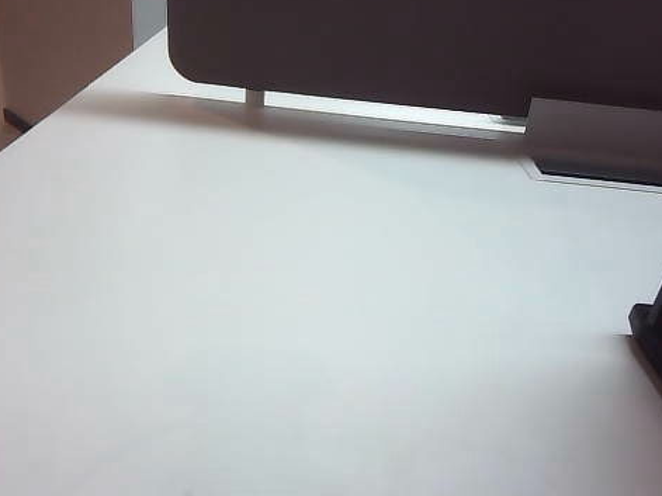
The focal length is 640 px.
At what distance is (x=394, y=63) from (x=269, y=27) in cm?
14.5

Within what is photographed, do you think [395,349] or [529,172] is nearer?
[395,349]

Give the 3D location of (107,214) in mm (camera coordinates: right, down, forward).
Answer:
(-175, -26, 497)

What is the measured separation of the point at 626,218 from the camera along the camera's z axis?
596 millimetres

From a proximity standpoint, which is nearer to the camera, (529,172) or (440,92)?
(529,172)

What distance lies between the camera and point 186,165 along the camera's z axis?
0.602m

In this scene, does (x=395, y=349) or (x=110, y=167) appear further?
(x=110, y=167)

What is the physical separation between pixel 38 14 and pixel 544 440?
2456 mm

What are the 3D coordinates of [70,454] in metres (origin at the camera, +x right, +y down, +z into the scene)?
(-0.119, 0.094, 0.284)

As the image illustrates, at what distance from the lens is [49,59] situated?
2.361 m

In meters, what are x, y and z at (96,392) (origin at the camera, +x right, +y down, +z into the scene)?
(-0.121, 0.074, 0.321)

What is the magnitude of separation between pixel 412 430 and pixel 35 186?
0.381 meters

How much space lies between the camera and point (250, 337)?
1.237 ft

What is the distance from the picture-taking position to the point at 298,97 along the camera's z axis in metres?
0.817

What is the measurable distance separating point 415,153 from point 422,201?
0.127m

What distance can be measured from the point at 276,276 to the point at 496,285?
6.24 inches

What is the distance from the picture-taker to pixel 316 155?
2.169 ft

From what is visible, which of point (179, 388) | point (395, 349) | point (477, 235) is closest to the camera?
point (179, 388)

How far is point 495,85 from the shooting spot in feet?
2.457

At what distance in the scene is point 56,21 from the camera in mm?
2255

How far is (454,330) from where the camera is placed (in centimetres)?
40.6

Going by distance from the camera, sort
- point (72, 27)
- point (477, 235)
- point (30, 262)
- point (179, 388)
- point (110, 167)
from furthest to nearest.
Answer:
point (72, 27)
point (110, 167)
point (477, 235)
point (30, 262)
point (179, 388)

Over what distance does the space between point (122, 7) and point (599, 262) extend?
1936 millimetres
